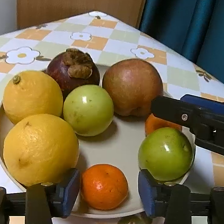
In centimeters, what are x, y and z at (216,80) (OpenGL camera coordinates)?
(17.1, 5.2, -34.9)

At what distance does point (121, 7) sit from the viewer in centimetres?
50.8

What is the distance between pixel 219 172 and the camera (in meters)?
0.205

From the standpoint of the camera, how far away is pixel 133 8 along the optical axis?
519 millimetres

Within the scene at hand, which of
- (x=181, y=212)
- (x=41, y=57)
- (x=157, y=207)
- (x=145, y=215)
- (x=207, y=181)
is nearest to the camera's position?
(x=181, y=212)

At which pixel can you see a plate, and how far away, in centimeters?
[121, 145], 20.8 centimeters

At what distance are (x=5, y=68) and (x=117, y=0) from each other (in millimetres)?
332

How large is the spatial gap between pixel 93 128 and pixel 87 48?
20.5cm

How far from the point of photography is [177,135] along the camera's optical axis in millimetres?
167

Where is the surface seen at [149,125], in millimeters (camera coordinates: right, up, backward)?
(34, -12, -206)

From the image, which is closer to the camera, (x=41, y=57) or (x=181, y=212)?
(x=181, y=212)

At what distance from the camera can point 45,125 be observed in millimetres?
141

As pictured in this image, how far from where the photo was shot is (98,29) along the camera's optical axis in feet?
1.391

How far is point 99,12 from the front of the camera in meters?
0.500

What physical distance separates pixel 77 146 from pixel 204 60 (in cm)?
38.6

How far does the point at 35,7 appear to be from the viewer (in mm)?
462

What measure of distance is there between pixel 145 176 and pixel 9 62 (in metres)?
0.253

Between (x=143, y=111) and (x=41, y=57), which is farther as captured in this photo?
(x=41, y=57)
